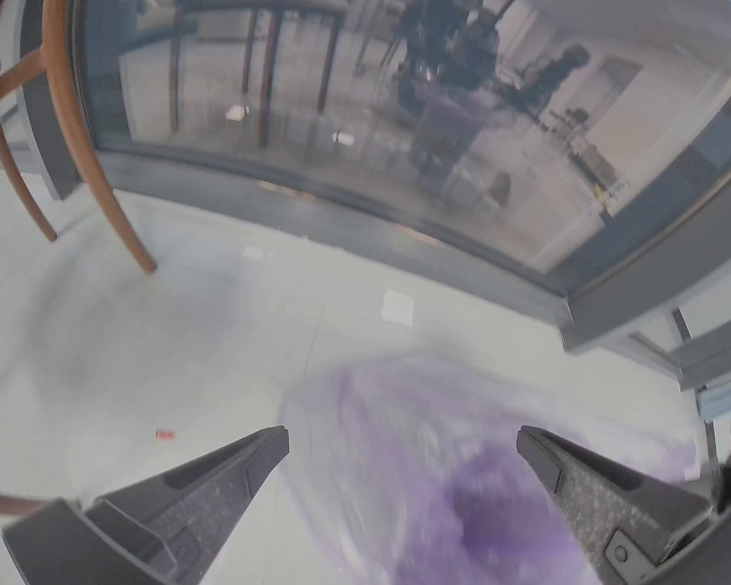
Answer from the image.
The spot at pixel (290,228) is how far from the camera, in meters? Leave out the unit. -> 0.488
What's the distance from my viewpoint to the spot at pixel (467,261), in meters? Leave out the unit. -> 0.556
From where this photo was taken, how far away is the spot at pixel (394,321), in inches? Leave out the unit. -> 18.5
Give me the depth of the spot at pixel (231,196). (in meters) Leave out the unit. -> 0.464
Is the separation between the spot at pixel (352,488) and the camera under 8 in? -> nope
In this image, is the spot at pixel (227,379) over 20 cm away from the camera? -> yep
